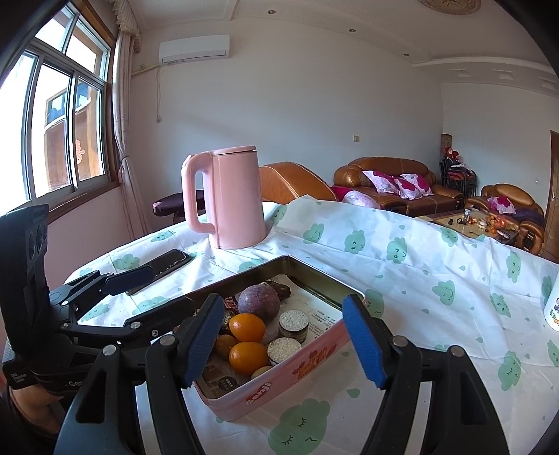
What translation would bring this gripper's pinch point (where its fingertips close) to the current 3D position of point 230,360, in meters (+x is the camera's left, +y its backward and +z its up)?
(0.052, -0.051, -0.079)

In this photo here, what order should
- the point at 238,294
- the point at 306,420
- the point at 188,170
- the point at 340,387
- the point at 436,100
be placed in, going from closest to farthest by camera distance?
1. the point at 306,420
2. the point at 340,387
3. the point at 238,294
4. the point at 188,170
5. the point at 436,100

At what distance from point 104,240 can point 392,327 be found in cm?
189.6

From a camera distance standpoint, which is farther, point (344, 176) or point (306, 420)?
point (344, 176)

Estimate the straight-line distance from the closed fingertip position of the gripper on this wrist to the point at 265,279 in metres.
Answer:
0.194

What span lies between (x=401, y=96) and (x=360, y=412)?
159.40 inches

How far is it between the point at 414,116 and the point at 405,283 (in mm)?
3997

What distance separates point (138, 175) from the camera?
1.895 m

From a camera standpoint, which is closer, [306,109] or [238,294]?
[238,294]

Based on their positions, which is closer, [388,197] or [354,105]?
[388,197]

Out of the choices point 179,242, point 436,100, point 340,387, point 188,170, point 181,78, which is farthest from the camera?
point 436,100

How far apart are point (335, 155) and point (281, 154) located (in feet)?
2.493

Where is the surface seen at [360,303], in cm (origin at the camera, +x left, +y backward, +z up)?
(-4.1, -10.4, -3.2)

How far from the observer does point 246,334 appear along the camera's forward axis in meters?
0.205

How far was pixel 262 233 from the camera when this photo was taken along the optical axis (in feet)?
1.622

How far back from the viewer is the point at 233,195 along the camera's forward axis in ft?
1.395

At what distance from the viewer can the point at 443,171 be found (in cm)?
307.9

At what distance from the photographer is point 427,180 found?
2798 millimetres

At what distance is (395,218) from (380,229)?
45mm

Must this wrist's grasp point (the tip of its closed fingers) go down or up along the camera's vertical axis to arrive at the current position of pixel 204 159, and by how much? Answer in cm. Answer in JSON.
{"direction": "up", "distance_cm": 19.6}

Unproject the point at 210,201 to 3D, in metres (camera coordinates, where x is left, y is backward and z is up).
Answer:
(0.149, -0.426, 0.082)

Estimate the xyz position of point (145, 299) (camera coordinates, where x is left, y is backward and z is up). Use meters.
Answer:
(0.227, -0.295, -0.096)

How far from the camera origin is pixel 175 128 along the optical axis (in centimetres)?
188.6

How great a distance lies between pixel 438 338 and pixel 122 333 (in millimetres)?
315

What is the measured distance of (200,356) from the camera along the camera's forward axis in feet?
0.251

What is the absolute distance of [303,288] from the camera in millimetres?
318

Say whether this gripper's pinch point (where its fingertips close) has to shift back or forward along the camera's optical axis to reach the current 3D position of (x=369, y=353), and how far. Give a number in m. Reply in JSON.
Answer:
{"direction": "back", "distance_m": 0.054}
